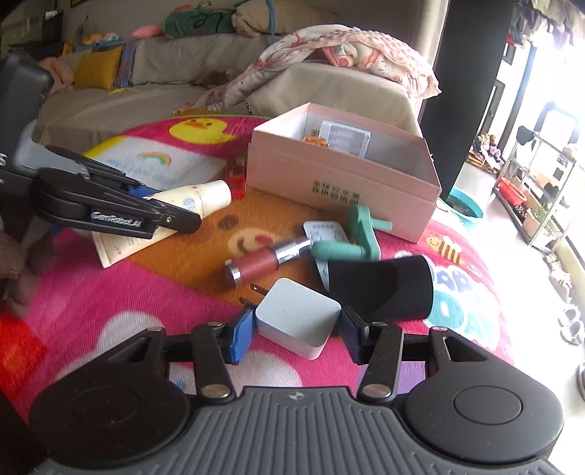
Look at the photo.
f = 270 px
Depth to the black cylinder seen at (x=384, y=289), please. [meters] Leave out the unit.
0.169

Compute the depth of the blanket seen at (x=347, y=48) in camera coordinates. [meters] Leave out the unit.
0.435

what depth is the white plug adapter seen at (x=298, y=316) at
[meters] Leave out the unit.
0.131

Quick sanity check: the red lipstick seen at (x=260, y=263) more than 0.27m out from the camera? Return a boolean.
false

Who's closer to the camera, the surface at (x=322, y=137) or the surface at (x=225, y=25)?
surface at (x=322, y=137)

